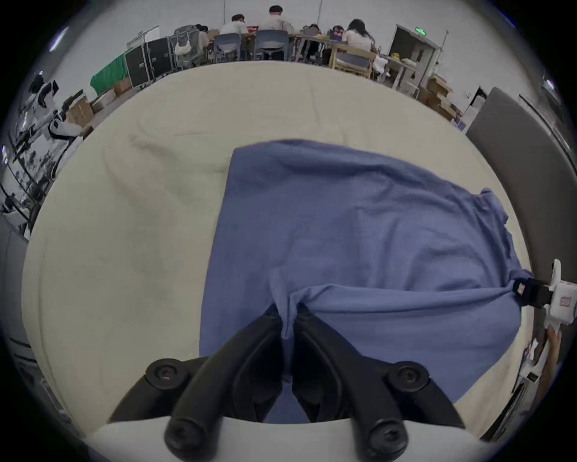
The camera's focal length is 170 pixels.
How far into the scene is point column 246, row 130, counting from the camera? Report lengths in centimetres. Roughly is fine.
21 cm or so.
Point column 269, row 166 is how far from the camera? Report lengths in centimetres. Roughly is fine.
Its depth is about 17 cm.
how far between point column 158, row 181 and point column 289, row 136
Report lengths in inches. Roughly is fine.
Around 7 in.
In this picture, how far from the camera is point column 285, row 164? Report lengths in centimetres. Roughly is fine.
About 18 cm from the camera.
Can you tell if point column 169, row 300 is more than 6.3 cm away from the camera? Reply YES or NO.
YES
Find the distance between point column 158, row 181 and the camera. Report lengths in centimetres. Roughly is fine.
Approximately 16 cm.
